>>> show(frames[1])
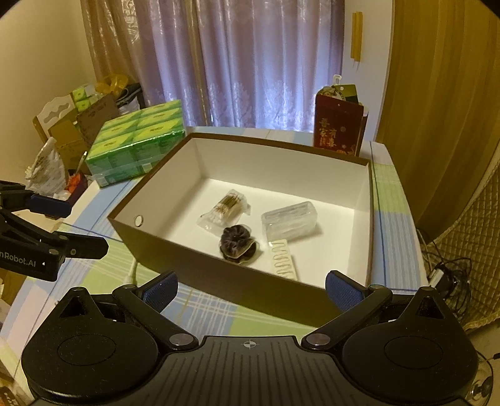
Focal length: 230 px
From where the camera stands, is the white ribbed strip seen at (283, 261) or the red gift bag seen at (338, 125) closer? I'd say the white ribbed strip.
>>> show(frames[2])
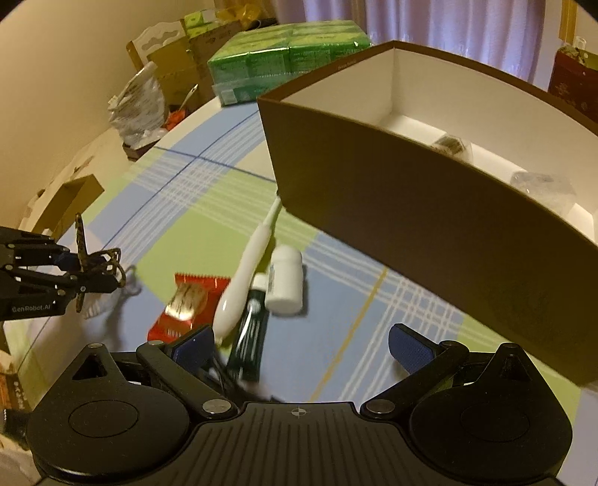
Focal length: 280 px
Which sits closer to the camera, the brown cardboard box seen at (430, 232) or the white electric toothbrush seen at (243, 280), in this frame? The brown cardboard box.
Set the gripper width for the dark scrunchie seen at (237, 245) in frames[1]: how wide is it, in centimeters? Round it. About 6 centimetres, judging by the image.
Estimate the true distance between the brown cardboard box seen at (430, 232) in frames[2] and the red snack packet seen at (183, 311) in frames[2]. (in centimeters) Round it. Best guess: 17 centimetres.
